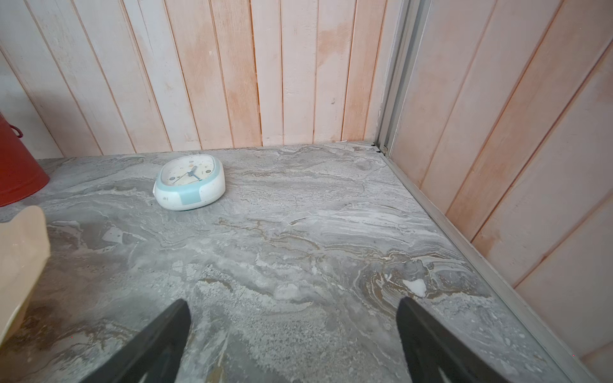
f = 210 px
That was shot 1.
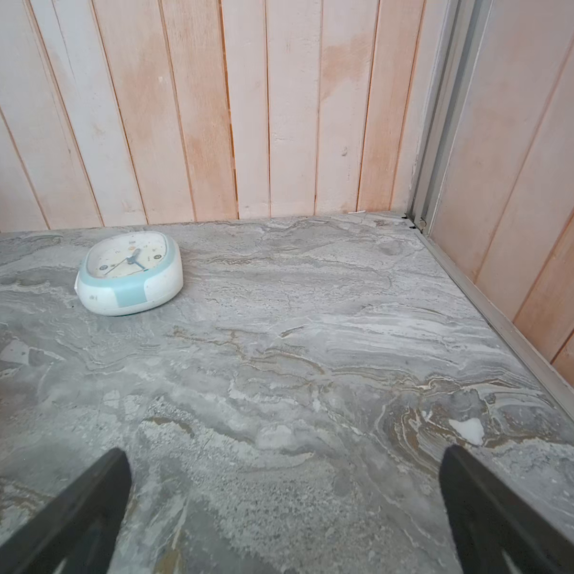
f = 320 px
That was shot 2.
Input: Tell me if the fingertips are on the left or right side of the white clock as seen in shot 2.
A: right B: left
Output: A
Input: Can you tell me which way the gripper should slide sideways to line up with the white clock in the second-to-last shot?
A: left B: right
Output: A
